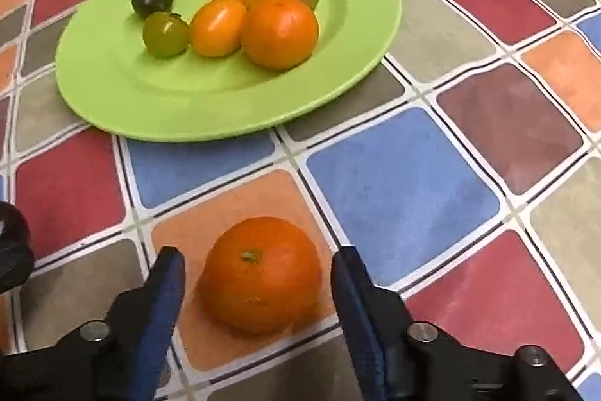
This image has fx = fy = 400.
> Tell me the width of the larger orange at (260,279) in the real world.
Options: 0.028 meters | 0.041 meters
0.041 meters
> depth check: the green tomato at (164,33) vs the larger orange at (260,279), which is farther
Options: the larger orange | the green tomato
the green tomato
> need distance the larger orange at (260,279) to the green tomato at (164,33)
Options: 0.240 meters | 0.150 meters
0.150 meters
